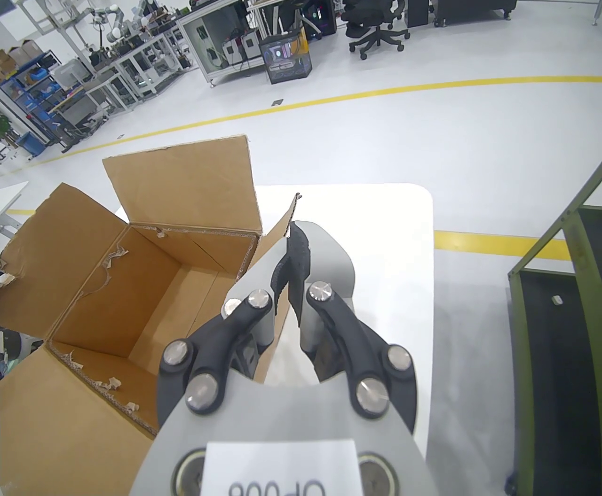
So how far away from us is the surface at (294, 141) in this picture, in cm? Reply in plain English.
The camera is separated from the surface at (294, 141) by 182.2 centimetres.

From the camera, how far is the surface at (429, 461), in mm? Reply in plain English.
Measured from the camera, the surface at (429, 461) is 623 millimetres away.

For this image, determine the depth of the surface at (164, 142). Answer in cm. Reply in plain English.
The estimated depth of the surface at (164, 142) from the camera is 259.7 centimetres.

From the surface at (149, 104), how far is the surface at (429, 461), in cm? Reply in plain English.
From the surface at (149, 104) to the surface at (429, 461) it is 523.7 centimetres.

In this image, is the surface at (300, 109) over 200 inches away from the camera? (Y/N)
N

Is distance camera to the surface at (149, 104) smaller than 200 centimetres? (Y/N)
N

